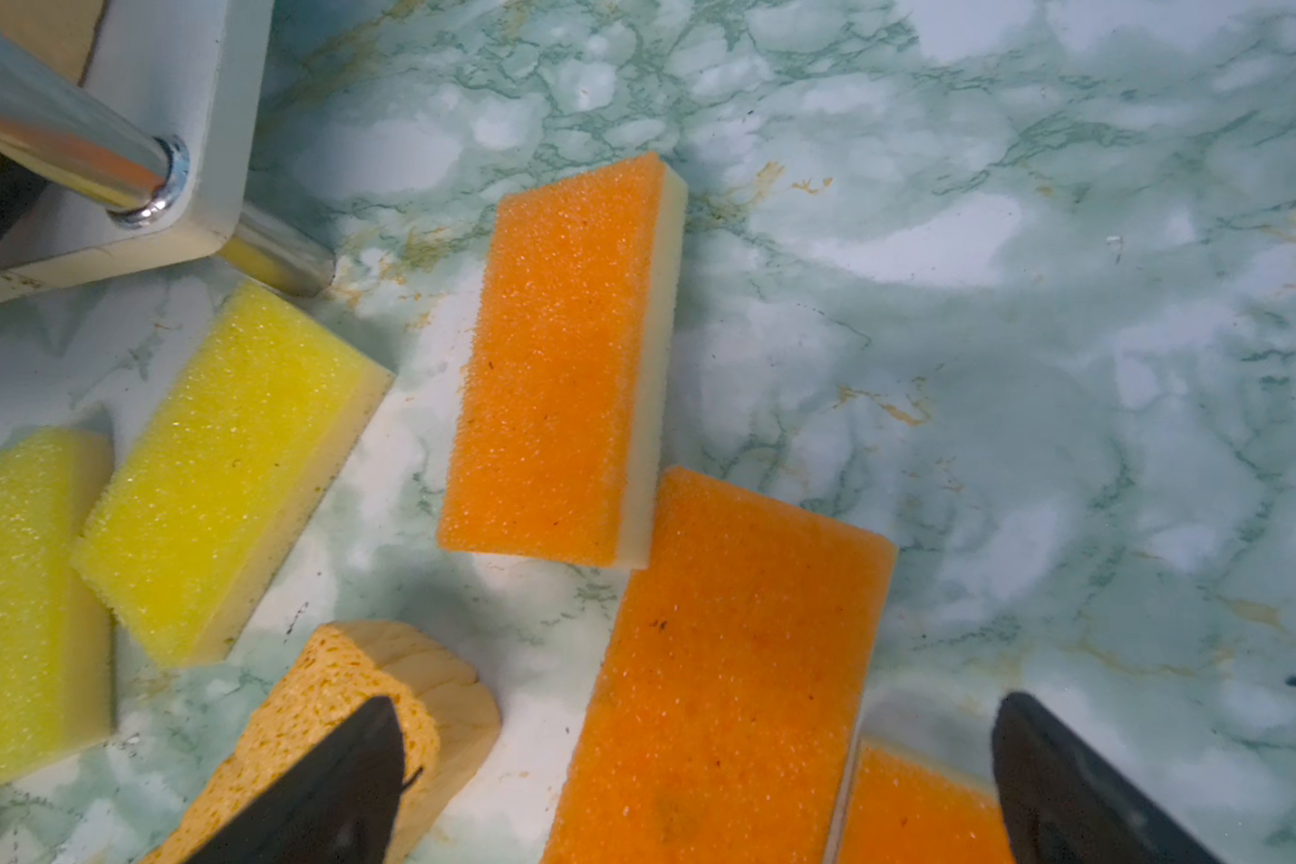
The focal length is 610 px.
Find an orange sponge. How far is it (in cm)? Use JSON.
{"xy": [710, 752], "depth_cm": 15.5}
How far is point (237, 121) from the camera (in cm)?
20.7
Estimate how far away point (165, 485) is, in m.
0.220
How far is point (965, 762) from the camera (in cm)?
16.0
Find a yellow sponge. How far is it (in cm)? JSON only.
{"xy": [4, 657], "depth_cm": 21.4}
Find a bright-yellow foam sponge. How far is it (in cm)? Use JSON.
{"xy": [215, 491], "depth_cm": 21.3}
